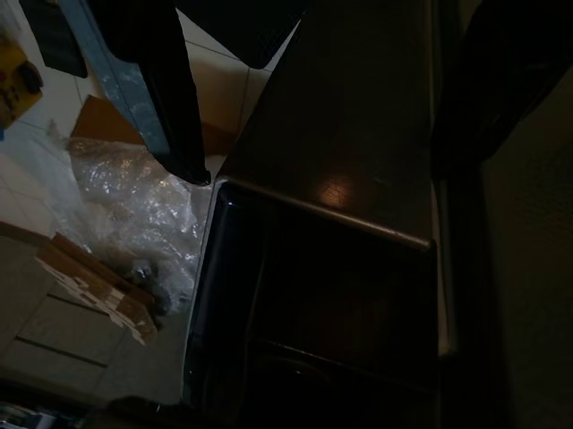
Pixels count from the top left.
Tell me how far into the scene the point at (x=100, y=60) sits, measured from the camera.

2.5 in

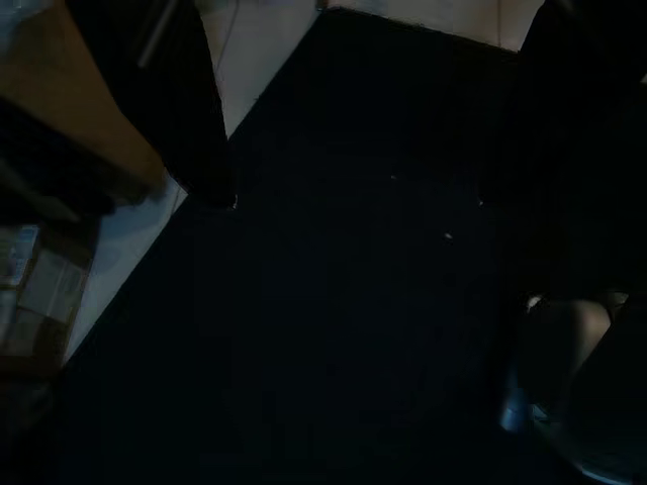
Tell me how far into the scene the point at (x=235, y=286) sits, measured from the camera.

15.9 in

